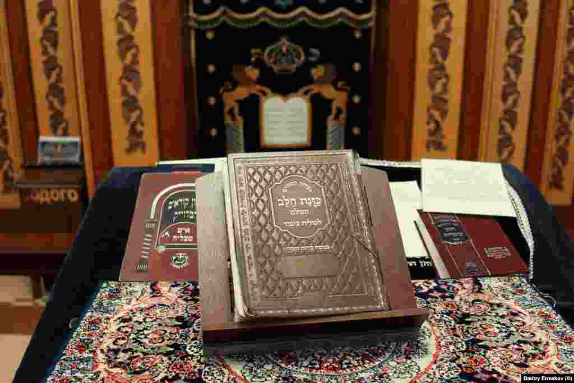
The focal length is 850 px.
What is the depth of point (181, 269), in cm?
160.7
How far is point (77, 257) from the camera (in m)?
1.64
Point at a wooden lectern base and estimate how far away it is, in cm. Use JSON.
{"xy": [308, 327], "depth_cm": 137.6}
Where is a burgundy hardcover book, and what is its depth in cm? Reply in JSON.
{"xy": [472, 245], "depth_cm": 167.6}
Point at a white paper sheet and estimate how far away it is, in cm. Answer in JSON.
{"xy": [464, 188], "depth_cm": 181.5}
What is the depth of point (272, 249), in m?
1.40
